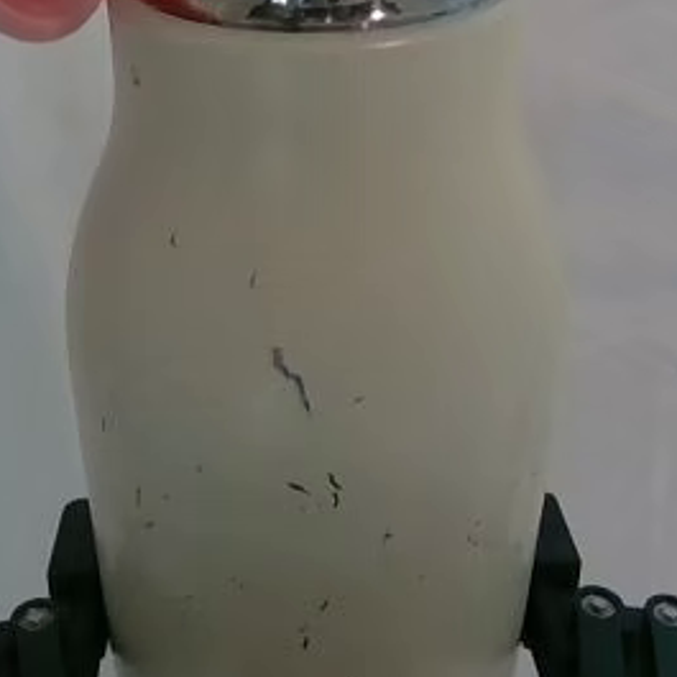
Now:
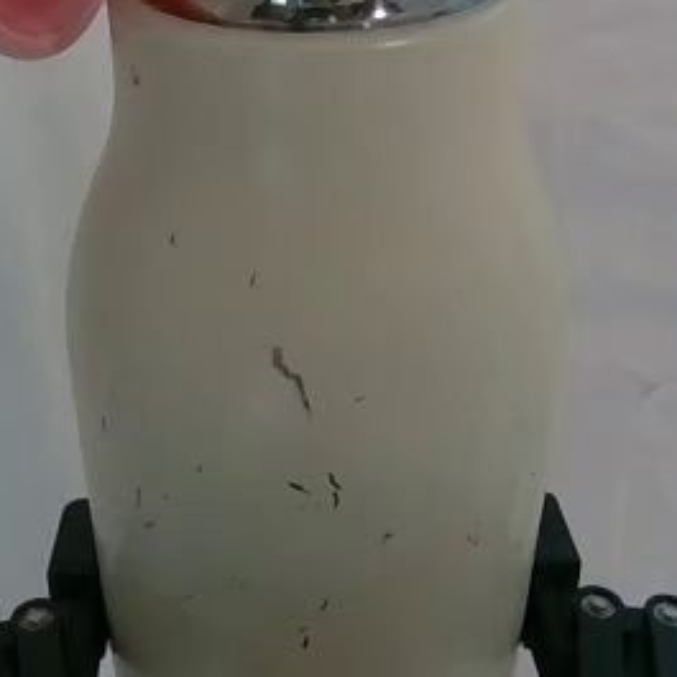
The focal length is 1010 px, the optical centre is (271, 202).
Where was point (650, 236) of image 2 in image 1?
[675, 213]
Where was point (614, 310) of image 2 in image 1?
[642, 289]
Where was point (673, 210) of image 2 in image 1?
out of view
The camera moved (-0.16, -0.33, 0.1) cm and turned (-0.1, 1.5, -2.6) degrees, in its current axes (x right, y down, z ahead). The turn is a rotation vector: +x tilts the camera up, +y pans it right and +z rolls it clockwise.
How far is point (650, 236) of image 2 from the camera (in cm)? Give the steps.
Match in image 1: (675, 213)
Lens distortion: small
With the camera's turn undone = (675, 213) rotated by (0.1, -1.5, 2.6) degrees = (644, 229)
Disparity in y = 229 - 236 = -7 px, too small to triangulate
Depth by eye ≈ 43.2 cm
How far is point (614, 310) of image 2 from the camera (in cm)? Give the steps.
Match in image 1: (642, 289)
Lens distortion: small
With the camera's turn undone = (642, 289) rotated by (0.1, -1.5, 2.6) degrees = (608, 302)
Disparity in y = 302 - 310 = -8 px, too small to triangulate
Depth by eye ≈ 43.6 cm
